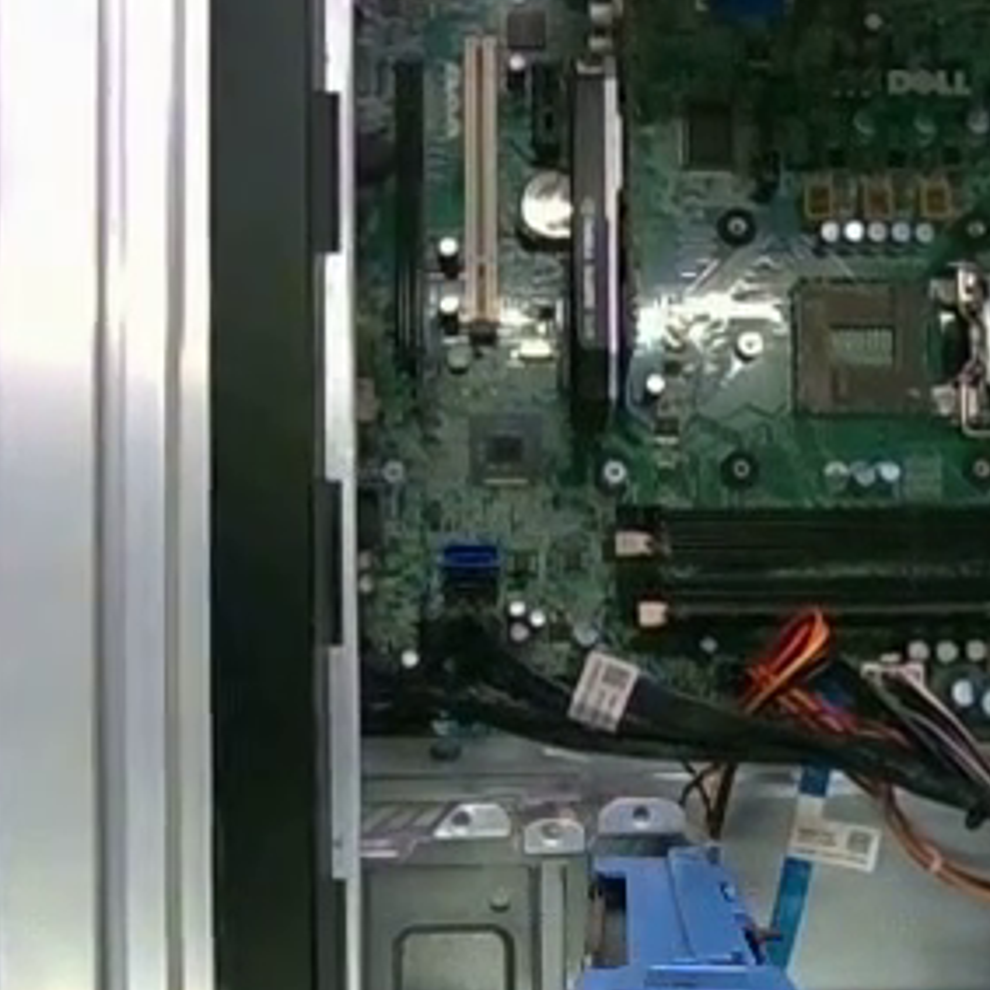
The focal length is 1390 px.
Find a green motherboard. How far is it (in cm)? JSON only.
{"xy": [788, 348], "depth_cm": 42.5}
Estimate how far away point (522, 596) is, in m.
0.42
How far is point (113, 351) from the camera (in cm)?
43.0
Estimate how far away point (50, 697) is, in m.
0.43
